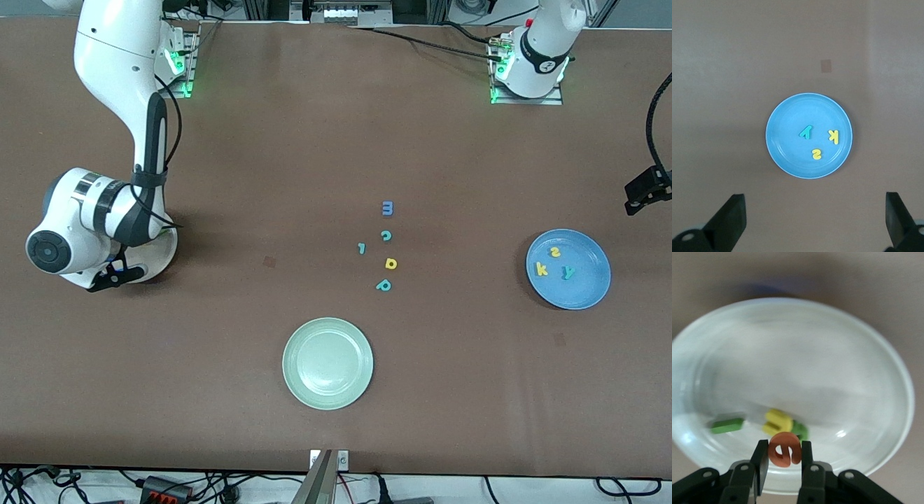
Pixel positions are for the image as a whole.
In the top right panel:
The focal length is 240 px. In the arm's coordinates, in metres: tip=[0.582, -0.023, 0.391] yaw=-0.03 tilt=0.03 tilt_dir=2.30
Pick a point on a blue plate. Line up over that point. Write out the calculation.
Blue plate: at (784, 151)
Where the gripper would land: (831, 123)
Offset right in the picture ≈ -0.113 m
Offset up in the picture ≈ -0.063 m
Picture right, in the arm's axes = (cos(yaw), sin(yaw)) = (cos(-0.03), sin(-0.03)) = (1.000, -0.030)
Picture up, in the arm's axes = (-sin(yaw), cos(yaw)) = (0.030, 1.000)
Move = offset right × picture right + offset up × picture up = -0.113 × (1.000, -0.030) + (-0.063) × (0.030, 1.000) = (-0.115, -0.060) m
New position = tip + move = (0.582, -0.023) + (-0.115, -0.060) = (0.467, -0.083) m
Length of the move = √((-0.115)² + (-0.060)²) = 0.130 m
Lined up before the move (within 0.02 m)? 0.130 ≥ 0.02, so no
